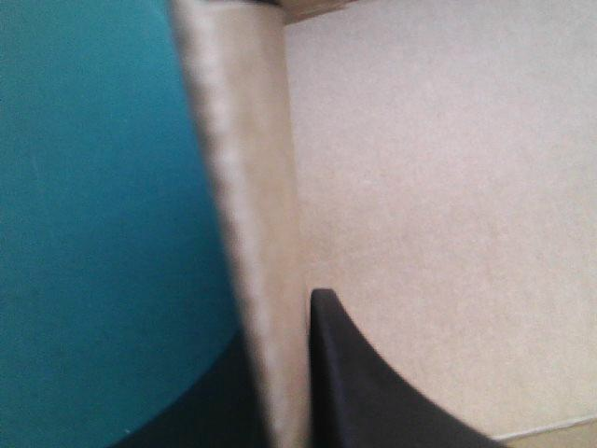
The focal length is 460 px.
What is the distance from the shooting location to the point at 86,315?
197mm

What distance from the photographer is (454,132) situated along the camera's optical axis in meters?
0.175

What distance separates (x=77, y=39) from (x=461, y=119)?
147 mm

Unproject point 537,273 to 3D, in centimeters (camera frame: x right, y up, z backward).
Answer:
(9.5, -2.8, -18.3)

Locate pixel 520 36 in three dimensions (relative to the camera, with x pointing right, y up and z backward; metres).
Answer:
(0.082, 0.060, -0.170)

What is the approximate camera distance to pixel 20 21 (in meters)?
0.175

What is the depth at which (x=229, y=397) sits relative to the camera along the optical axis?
7.1 centimetres

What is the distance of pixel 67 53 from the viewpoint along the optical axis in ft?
0.578

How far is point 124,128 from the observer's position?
18.1 cm

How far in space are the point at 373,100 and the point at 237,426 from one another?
13.7cm

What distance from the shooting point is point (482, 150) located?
0.176 m

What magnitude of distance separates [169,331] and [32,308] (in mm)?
58

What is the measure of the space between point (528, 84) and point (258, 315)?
5.37 inches

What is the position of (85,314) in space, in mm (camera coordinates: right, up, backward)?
(-88, -48, -197)

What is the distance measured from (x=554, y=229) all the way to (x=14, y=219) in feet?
0.705

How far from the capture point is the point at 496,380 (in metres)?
0.189

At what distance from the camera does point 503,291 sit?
0.604 feet

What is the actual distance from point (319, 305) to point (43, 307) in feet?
0.479
